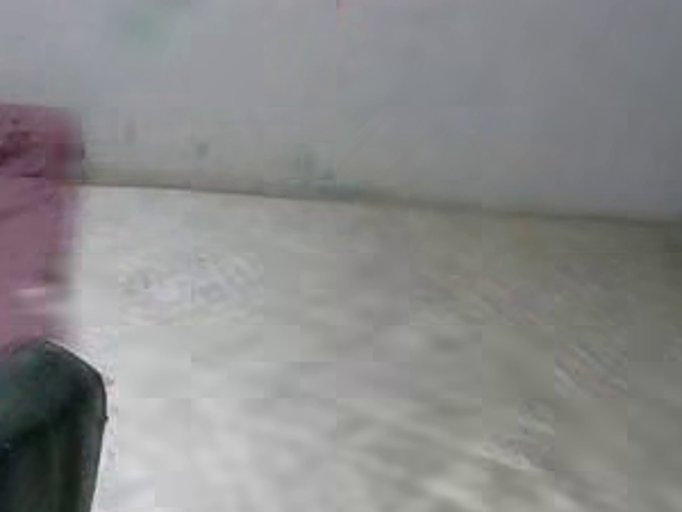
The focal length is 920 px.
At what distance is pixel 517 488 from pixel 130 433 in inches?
14.30

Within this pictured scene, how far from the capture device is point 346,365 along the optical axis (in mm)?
1037

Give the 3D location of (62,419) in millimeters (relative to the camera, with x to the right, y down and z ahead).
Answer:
(-25, 15, 82)

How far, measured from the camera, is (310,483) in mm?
808

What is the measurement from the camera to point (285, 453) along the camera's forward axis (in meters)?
0.85

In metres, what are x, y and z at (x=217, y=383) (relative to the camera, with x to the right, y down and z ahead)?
(-0.128, 0.132, 0.949)

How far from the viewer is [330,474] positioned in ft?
2.72

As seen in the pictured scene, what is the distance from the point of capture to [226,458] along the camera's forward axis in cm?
82.6

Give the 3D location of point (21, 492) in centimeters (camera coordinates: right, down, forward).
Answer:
(-2.6, 1.9, 7.3)

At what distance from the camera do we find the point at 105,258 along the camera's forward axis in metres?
1.22

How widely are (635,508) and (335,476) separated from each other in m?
0.29

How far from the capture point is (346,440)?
88.7cm

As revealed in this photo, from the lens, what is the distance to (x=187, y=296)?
114.4 cm

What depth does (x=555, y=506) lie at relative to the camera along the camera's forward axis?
83.3 cm
